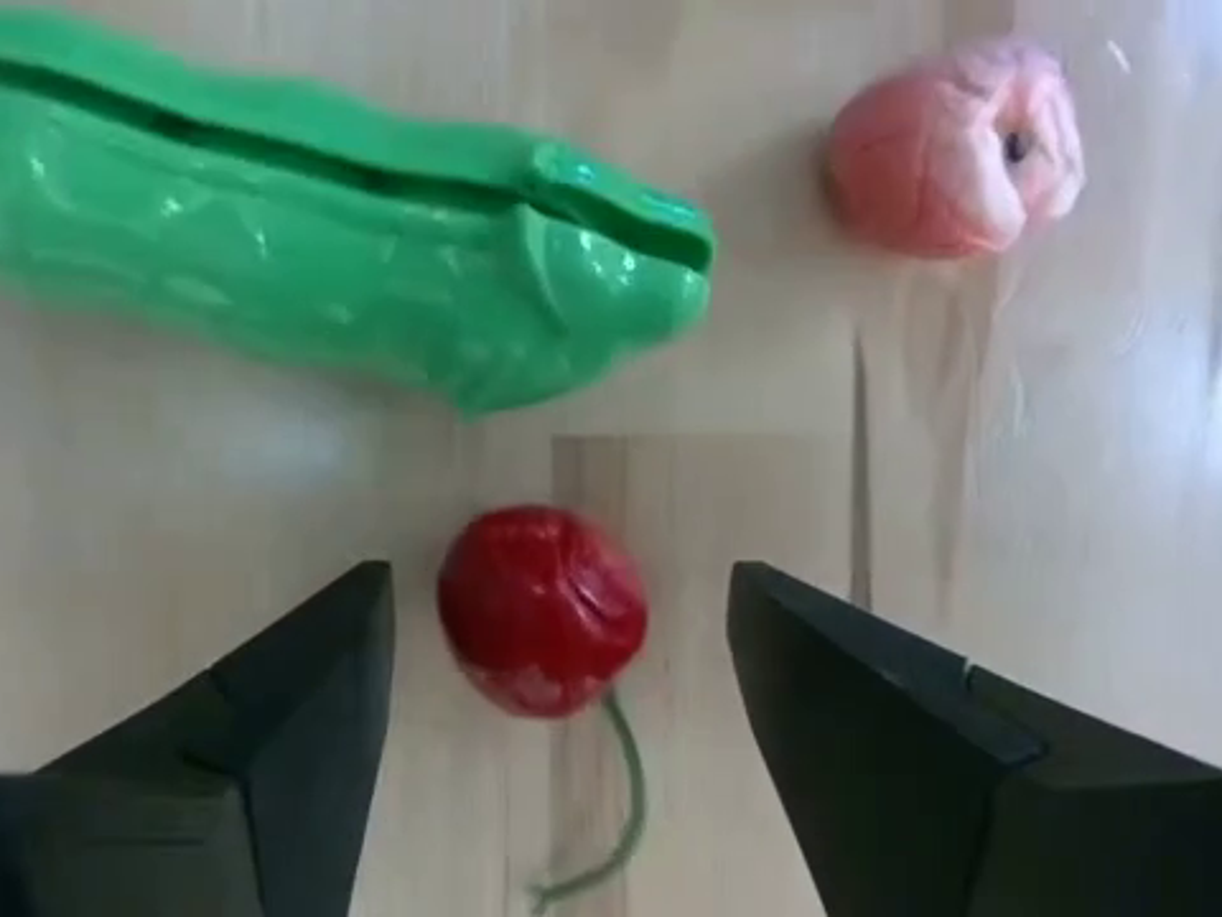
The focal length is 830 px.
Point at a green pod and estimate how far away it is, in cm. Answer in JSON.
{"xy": [243, 217], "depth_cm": 8.3}
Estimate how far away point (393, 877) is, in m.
0.117
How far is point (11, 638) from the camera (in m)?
0.111
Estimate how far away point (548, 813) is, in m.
0.118
